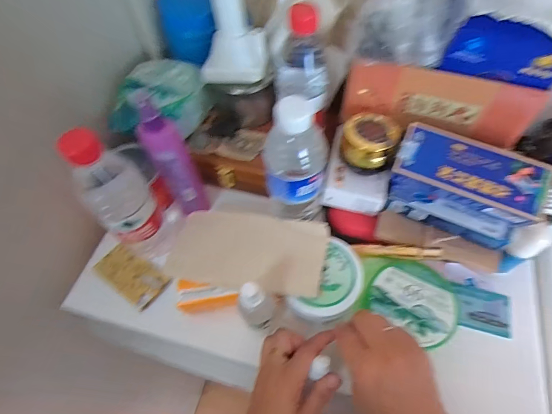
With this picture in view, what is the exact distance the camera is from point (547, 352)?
377 millimetres

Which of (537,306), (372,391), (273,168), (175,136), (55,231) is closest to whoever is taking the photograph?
(372,391)

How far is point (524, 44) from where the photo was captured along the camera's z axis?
0.951 feet

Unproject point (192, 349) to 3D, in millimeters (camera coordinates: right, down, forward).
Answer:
(-147, 254, 598)

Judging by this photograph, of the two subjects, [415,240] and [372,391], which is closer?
[372,391]

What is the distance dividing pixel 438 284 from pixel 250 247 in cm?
21.9

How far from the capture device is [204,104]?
19.05 inches

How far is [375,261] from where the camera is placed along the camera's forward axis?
0.41 metres

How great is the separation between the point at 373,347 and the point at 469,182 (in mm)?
198

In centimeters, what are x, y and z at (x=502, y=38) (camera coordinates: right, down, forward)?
(20.8, -15.4, 29.4)

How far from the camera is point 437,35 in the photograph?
0.32 m

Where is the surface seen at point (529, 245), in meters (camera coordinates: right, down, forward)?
(0.286, 0.043, 0.362)

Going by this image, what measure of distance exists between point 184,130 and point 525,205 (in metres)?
0.41

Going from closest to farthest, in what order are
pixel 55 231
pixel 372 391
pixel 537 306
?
pixel 372 391 → pixel 537 306 → pixel 55 231

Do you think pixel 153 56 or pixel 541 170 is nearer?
pixel 541 170

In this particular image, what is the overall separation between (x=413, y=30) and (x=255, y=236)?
0.27 meters

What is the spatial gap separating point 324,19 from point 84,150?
31.4cm

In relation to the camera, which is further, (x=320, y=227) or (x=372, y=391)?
(x=320, y=227)

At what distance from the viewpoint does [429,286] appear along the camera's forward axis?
36.5 cm

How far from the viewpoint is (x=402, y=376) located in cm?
27.3

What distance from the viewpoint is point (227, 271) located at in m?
0.39

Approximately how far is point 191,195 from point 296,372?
0.802 ft

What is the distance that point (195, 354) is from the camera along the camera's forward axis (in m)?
0.60
